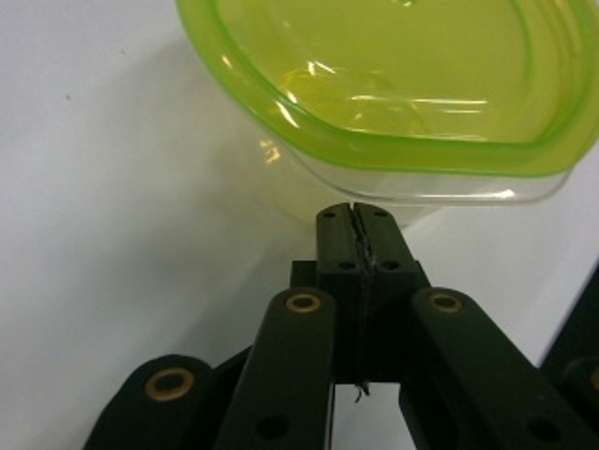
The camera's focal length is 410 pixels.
Does pixel 369,21 or pixel 401,177 sit farther from the camera?
Answer: Pixel 369,21 lies farther out.
depth from camera for pixel 42,203
I need it in centimeters. Round it.
Answer: The depth is 12 cm.
Tell me the distance between the camera and pixel 73,398. I need it in centimeters. Round it.
Answer: Estimated at 10 cm.
